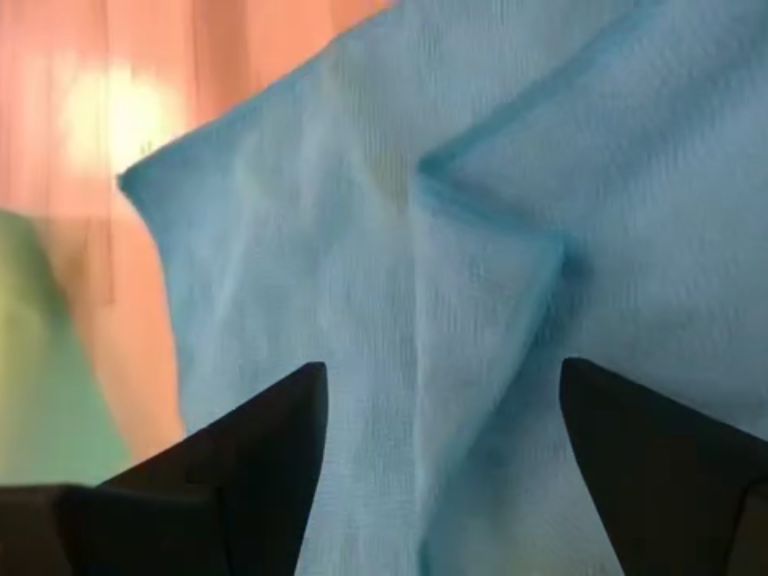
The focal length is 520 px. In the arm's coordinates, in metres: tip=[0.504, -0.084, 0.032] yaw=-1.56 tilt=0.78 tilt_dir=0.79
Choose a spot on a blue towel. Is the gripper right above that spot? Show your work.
Blue towel: at (546, 181)
Where the gripper would land: (491, 383)
Error right in the image ~ 0.016 m
Error up in the image ~ 0.051 m
Image right, in the arm's axes = (cos(yaw), sin(yaw)) = (cos(-1.56), sin(-1.56)) = (0.011, -1.000)
Image up, in the arm's axes = (-sin(yaw), cos(yaw)) = (1.000, 0.011)
Move = error right * image right + error up * image up = 0.016 * (0.011, -1.000) + 0.051 * (1.000, 0.011) = (0.051, -0.015) m
New position = tip + move = (0.504, -0.084) + (0.051, -0.015) = (0.555, -0.099) m
Length of the move = sqrt(0.051**2 + (-0.015)**2) = 0.053 m
Lined up (within 0.02 m)? 0.053 >= 0.02, so no
